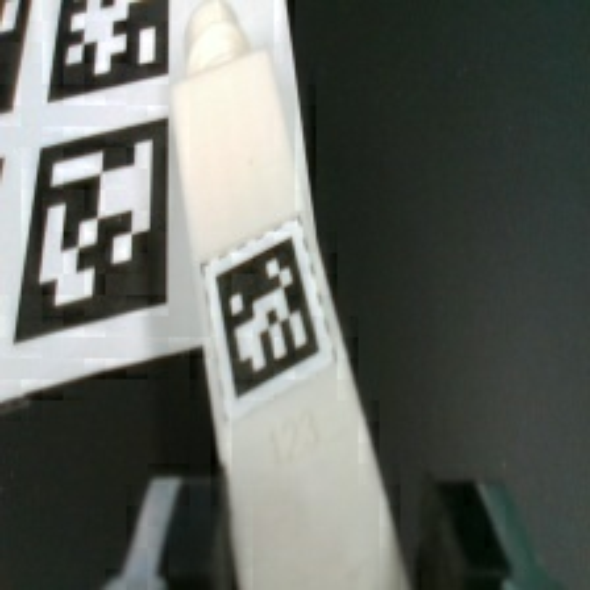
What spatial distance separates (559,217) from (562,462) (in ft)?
0.166

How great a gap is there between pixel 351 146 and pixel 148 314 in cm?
7.9

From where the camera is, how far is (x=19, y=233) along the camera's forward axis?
0.478 ft

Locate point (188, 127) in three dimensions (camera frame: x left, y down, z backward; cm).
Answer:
(3.3, -2.7, -12.4)

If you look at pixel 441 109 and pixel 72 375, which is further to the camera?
pixel 441 109

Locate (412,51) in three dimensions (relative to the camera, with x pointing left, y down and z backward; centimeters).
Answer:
(-4.6, -5.5, -17.0)

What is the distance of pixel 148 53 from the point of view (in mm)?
173

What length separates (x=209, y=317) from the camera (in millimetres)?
102

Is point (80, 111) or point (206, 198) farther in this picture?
point (80, 111)

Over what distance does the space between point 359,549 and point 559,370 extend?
8.1 cm

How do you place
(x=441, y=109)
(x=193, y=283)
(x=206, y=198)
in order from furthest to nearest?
(x=441, y=109), (x=193, y=283), (x=206, y=198)

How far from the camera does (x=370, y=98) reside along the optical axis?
0.162 meters

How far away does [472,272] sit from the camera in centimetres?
13.5

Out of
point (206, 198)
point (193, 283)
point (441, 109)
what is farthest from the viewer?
point (441, 109)

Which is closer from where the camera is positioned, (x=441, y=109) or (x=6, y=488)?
(x=6, y=488)

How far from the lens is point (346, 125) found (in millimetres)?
158

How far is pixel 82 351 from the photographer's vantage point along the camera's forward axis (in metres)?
0.130

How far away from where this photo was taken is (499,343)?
0.126m

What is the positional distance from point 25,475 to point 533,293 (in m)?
0.155

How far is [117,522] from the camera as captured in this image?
0.373 ft

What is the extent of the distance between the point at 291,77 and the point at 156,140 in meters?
0.054

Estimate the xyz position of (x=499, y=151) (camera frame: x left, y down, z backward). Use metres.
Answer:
(-0.072, -0.028, -0.151)

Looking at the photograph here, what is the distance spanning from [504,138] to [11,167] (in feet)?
0.599
